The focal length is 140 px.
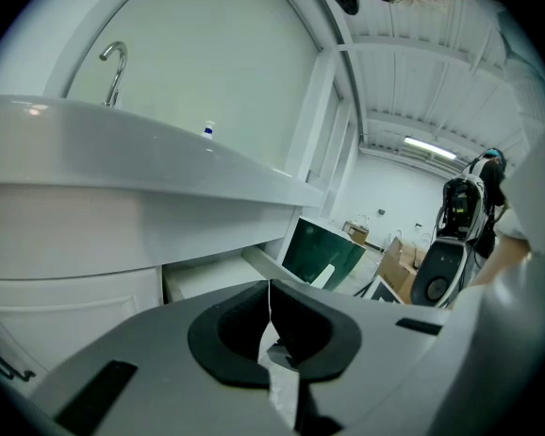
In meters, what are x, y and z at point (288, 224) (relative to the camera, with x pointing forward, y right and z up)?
(0.357, 0.039, -0.016)

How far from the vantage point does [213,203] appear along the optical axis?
0.509 ft

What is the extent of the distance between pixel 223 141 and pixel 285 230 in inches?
26.94

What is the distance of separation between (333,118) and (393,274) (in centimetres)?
223.2

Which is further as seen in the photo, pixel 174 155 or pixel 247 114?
pixel 247 114

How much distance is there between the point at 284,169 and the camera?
4.270 feet

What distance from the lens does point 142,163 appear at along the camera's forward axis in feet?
0.22

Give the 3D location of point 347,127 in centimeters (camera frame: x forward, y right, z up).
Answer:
(250.4, 159.6, 189.3)

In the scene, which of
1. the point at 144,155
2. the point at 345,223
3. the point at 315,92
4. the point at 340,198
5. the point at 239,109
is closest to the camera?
the point at 144,155

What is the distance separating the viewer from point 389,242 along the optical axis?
3028 mm

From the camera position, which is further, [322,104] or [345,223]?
[345,223]

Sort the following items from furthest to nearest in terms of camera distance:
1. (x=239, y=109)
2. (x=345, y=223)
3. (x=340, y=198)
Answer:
(x=340, y=198)
(x=345, y=223)
(x=239, y=109)

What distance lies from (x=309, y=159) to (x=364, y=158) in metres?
3.24

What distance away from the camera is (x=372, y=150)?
314.2 cm

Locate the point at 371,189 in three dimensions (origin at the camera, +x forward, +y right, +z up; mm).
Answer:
(3395, 2680, 769)

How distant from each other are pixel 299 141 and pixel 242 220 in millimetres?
1269

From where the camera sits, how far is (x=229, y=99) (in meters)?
0.64

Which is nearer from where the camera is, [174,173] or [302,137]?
[174,173]

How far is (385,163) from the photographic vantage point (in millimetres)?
3162

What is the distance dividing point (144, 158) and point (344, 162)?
3.16 meters

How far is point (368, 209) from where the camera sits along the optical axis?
3465mm

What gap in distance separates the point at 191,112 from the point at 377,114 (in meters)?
3.36

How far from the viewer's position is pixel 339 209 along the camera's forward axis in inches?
149.53
